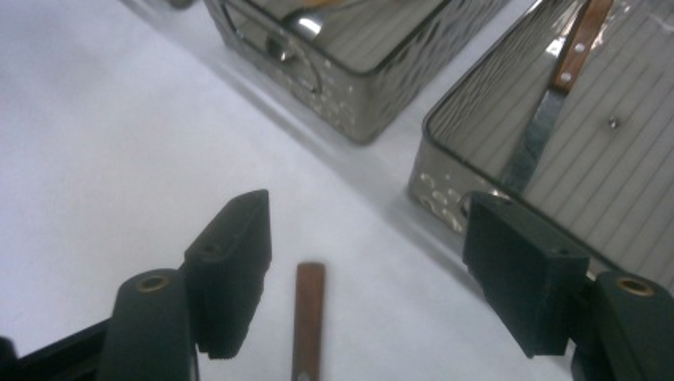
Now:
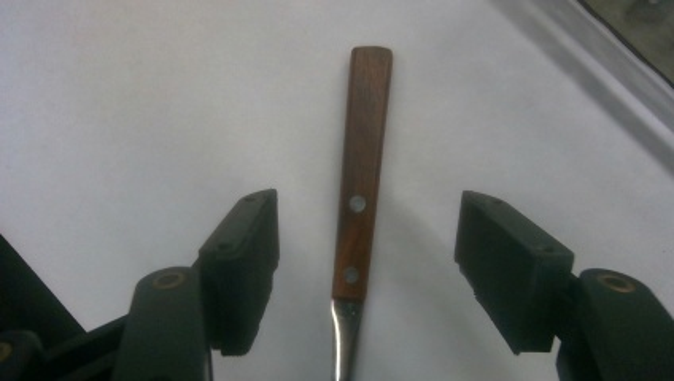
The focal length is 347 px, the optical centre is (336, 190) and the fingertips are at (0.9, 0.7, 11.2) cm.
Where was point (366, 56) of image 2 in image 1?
[305, 272]
